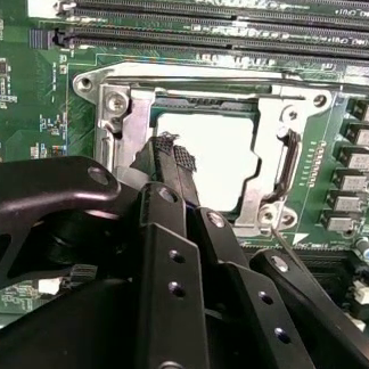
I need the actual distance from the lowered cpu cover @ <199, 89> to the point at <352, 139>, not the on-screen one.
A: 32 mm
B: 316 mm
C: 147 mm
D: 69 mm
D
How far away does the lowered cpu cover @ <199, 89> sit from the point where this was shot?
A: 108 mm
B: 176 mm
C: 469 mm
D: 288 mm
B
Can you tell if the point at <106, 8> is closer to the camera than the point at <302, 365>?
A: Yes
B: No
B
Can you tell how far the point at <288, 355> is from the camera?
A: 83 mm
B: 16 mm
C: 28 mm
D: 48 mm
A
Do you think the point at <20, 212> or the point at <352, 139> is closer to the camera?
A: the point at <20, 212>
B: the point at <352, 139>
A
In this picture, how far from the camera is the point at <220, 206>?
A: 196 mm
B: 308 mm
A
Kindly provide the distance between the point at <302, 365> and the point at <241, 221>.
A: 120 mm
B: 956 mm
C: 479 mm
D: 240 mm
A
